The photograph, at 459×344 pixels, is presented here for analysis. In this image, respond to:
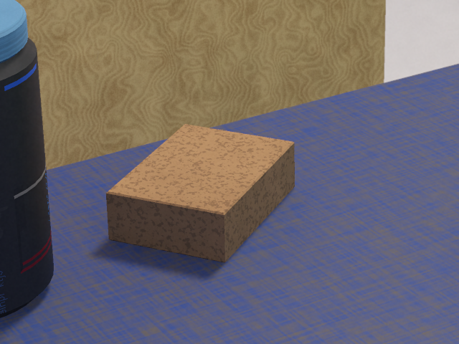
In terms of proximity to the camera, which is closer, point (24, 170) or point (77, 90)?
point (24, 170)

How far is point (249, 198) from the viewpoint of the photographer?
82.8cm

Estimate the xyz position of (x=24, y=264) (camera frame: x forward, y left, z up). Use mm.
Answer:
(759, 97, -44)

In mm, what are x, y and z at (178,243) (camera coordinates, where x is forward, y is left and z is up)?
(818, 26, -36)

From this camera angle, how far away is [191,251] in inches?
32.18

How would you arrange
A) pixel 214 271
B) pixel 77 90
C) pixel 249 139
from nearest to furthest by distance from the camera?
pixel 214 271, pixel 249 139, pixel 77 90

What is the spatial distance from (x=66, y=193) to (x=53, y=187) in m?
0.012

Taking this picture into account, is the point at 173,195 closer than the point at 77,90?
Yes

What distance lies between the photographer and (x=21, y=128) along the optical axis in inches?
28.90

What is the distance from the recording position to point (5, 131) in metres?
0.726

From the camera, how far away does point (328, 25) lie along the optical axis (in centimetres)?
130.6

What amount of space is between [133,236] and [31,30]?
37.6 centimetres

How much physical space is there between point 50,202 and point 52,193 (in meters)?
0.012

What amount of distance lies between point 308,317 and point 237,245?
0.252ft

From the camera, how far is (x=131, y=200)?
820 millimetres

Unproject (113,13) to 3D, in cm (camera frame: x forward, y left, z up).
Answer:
(119.7, 8.7, 11.8)

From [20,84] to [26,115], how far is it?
0.055 ft

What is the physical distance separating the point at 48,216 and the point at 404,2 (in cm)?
232.9

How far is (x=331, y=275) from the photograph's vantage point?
0.798 m

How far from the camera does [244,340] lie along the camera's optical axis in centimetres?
74.4

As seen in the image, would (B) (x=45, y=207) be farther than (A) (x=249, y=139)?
No

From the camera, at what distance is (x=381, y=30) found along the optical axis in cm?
133.7

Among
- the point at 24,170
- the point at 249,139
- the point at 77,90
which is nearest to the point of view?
the point at 24,170
